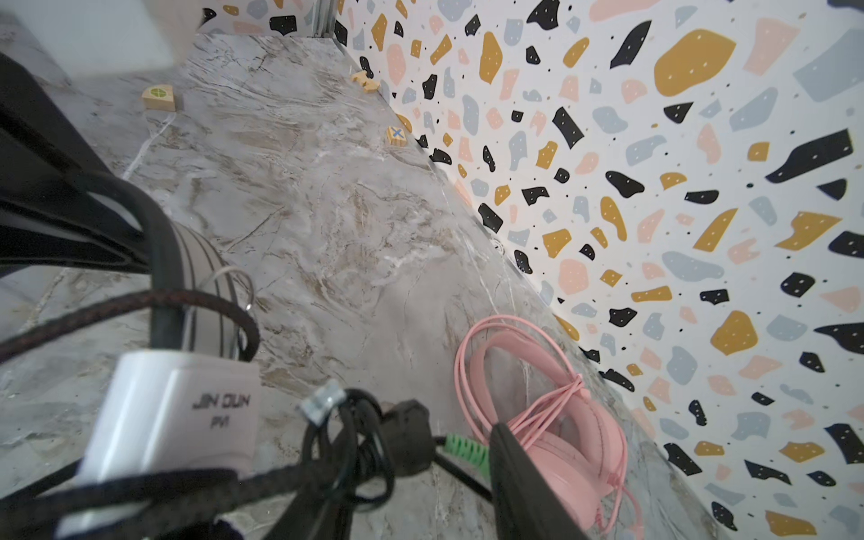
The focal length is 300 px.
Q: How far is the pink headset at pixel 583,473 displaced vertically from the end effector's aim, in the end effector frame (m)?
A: 0.213 down
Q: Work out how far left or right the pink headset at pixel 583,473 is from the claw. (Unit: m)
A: 0.157 right
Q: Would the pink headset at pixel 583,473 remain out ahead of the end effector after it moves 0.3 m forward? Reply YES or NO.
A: NO
